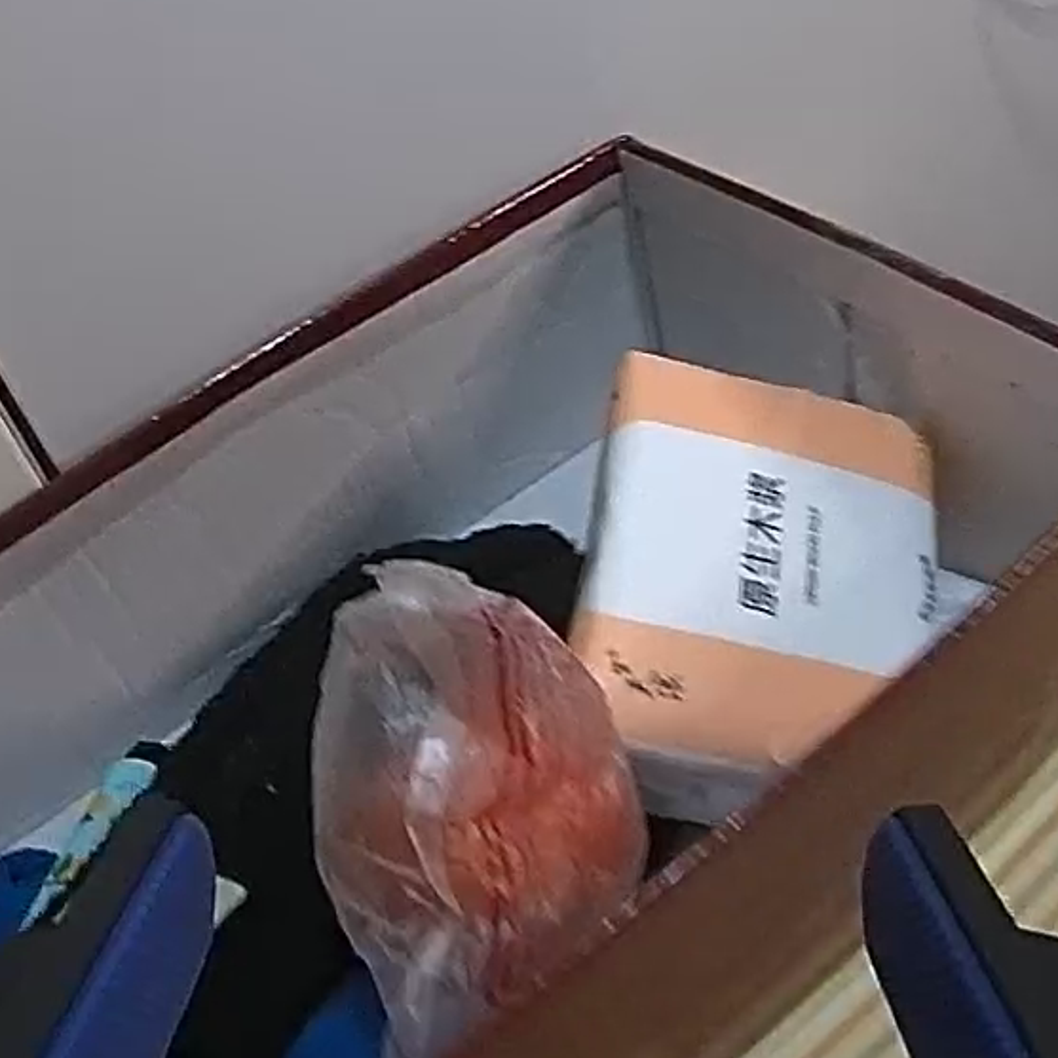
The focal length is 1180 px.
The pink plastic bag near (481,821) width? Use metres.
Around 0.052 metres
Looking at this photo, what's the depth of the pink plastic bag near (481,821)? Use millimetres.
Around 174 millimetres
